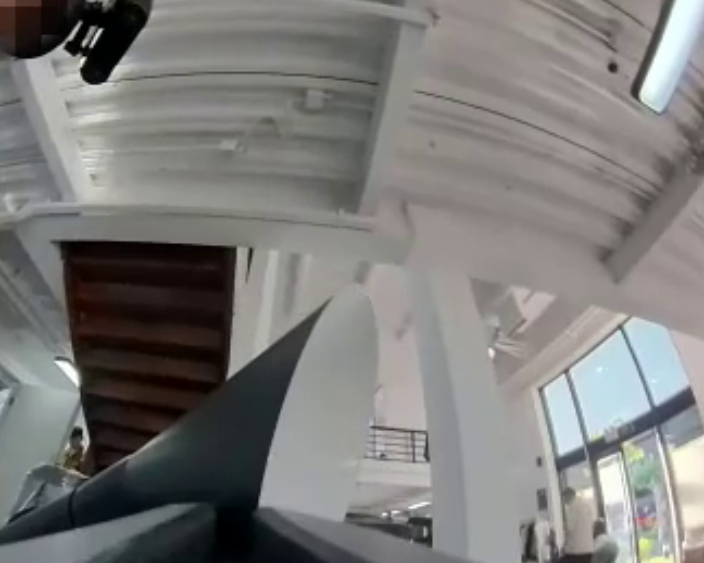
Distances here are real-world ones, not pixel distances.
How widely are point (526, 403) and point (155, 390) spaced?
304.13 inches

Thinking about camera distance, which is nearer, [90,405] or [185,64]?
[185,64]

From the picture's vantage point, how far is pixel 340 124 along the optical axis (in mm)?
1622

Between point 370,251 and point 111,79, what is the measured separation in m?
1.594

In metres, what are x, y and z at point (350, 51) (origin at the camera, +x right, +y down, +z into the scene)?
(0.052, -1.005, 1.382)

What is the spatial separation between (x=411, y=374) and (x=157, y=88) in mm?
6803

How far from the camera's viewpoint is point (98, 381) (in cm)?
191.8

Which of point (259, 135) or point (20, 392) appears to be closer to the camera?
point (259, 135)

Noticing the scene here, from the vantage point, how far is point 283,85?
1447mm

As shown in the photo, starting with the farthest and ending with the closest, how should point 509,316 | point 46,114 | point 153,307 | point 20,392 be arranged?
1. point 509,316
2. point 20,392
3. point 153,307
4. point 46,114

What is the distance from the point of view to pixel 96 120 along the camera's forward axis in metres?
1.353

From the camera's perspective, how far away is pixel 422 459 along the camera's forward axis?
20.701 feet

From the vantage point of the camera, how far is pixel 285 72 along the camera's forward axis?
55.37 inches

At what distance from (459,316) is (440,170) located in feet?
2.687

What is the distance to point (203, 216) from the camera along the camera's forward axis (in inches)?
63.10

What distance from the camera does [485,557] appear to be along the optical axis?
0.802m

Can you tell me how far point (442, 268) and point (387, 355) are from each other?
223.12 inches

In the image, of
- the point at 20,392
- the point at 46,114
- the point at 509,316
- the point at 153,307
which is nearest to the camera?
the point at 46,114

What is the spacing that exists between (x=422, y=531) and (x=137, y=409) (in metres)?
2.148

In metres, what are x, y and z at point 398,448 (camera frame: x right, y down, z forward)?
(1.128, 3.397, 6.512)

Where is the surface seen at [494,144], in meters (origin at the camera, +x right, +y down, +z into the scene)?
(0.746, -0.700, 1.730)

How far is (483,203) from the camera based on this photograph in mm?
1983

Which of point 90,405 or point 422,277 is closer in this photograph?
point 422,277
